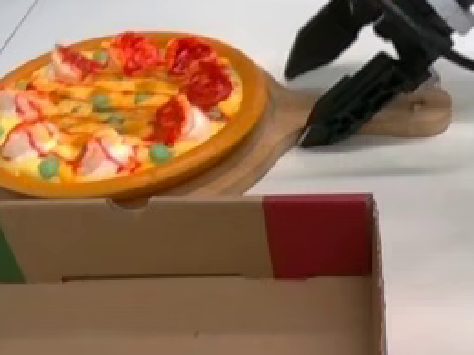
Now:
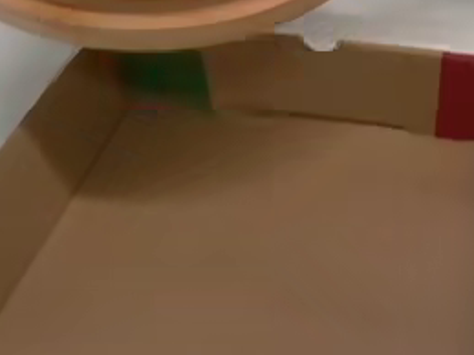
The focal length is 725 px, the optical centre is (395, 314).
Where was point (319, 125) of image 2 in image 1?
[145, 284]
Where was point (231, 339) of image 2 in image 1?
out of view
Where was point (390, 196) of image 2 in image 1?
out of view
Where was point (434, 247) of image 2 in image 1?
out of view
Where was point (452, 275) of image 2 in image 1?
out of view
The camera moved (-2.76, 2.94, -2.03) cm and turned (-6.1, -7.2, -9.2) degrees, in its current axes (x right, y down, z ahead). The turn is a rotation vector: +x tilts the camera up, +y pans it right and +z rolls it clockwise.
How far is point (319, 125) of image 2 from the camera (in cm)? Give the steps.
In image 1: (145, 284)
Lens distortion: small
Corrected for the turn = (145, 284) rotated by (6.1, 7.2, 9.2) degrees = (254, 177)
Shift in x = 254 - 319 = -65 px
Pixels from centre = 254 - 395 = -141 px
Depth = (focal length * move right - pixels from centre * move ahead) / shift = (725 * (-2.76) - (-141) * (-2.03)) / (-65) = (-2001 - 286.23) / (-65) = -2287.23 / (-65) = 35.2 cm
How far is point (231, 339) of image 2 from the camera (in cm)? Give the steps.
In image 1: out of view, so can't triangulate
Depth: about 27.3 cm
